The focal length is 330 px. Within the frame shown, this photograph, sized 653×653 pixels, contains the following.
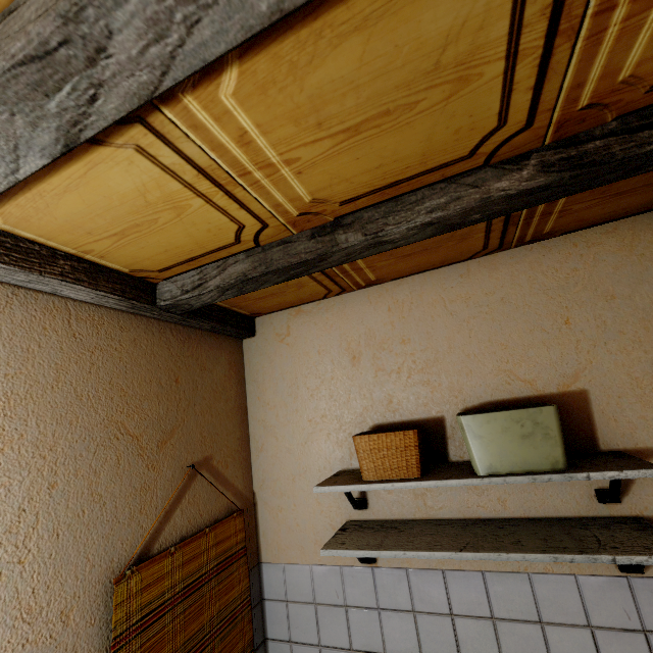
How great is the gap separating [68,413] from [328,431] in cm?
120

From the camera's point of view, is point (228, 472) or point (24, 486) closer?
point (24, 486)

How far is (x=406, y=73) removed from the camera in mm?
699

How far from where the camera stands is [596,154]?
91 cm

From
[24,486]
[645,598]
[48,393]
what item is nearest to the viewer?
[24,486]

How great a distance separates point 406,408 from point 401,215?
1.04m

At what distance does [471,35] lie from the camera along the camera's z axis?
641mm

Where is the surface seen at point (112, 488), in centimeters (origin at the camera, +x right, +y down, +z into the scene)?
(-81, 62, 124)

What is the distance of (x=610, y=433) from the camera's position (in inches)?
54.9

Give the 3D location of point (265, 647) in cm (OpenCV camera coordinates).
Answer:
(-33, 176, 179)

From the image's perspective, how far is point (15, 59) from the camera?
1.58ft

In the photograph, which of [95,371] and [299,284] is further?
[299,284]

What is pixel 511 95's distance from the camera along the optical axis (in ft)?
2.58

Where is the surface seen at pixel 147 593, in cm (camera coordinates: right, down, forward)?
(-68, 102, 125)

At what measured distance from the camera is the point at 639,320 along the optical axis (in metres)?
1.43

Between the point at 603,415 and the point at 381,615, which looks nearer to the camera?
the point at 603,415

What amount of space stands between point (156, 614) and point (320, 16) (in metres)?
1.91

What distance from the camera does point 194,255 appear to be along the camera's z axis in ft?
4.30

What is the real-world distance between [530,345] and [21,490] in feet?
6.67

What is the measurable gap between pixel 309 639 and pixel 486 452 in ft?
4.62

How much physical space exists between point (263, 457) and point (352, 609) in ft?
2.91

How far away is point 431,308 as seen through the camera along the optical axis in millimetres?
1777

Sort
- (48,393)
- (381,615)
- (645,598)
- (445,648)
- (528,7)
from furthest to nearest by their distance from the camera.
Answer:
1. (381,615)
2. (445,648)
3. (645,598)
4. (48,393)
5. (528,7)
